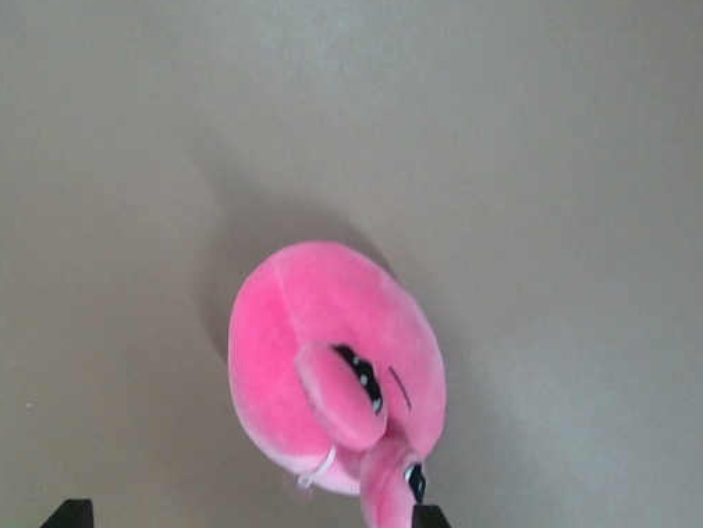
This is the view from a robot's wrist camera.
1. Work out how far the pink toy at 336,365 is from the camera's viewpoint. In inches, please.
roughly 10.9 inches
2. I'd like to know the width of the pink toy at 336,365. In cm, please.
roughly 17.0 centimetres
